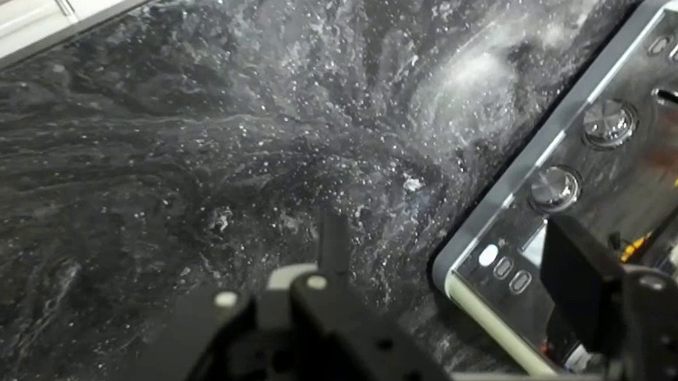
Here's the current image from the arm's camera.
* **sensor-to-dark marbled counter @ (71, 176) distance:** 0.312 m
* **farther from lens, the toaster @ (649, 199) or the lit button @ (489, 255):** the lit button
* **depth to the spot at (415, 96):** 0.378 m
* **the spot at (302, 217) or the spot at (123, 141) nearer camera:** the spot at (123, 141)
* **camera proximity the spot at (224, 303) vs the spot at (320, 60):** the spot at (224, 303)
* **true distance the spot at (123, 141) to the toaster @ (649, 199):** 0.312 m
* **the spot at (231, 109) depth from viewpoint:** 0.332 m
